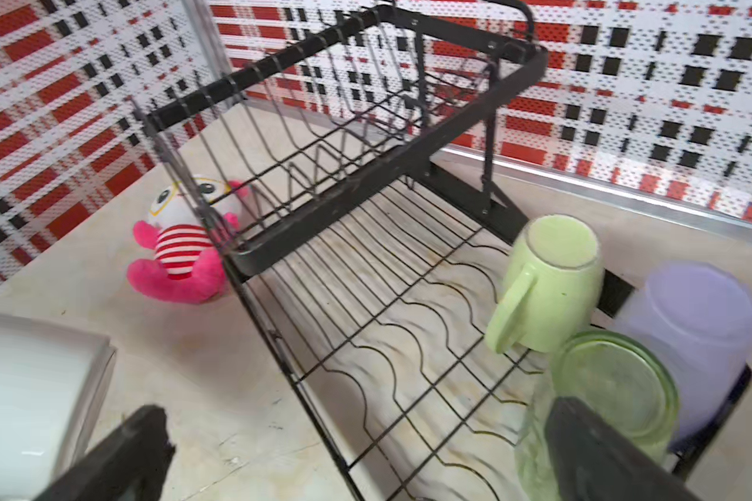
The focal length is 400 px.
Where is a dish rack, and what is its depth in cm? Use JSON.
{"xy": [364, 252], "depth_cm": 50.6}
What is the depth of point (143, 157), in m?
0.805
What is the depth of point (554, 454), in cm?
9.6
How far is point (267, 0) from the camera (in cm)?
70.1
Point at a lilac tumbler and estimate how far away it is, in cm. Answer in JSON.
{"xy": [693, 316], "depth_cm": 24.5}
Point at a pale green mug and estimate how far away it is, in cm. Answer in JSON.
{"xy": [556, 272], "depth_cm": 31.5}
